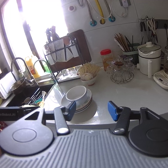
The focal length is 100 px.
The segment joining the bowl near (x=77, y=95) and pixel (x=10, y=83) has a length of 46.7 inches.
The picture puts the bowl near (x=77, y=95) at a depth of 22.7 inches.
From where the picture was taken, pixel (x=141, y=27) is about 21.8 inches away.
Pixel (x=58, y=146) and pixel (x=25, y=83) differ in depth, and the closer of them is pixel (x=58, y=146).
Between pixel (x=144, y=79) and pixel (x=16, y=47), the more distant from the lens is pixel (x=16, y=47).
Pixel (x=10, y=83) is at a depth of 43.9 inches.
